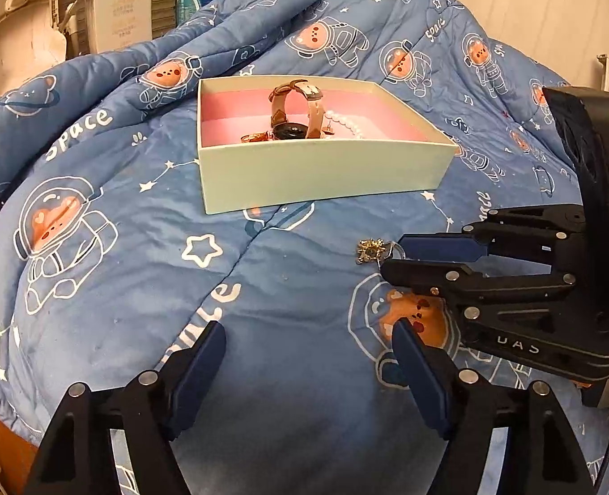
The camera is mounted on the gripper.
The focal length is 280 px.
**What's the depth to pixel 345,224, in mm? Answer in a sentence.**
Pixel 345,224 lies at roughly 181 mm from the camera.

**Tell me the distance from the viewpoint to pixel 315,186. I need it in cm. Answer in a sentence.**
Pixel 315,186 sits 18.3 cm from the camera.

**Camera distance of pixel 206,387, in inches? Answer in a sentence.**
Along the camera's viewing axis, pixel 206,387 is 3.4 in out.

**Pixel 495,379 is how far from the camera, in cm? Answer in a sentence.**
The distance between the lens and pixel 495,379 is 11.2 cm.

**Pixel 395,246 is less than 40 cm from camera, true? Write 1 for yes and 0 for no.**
1

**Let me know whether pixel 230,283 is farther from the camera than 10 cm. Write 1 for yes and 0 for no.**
1

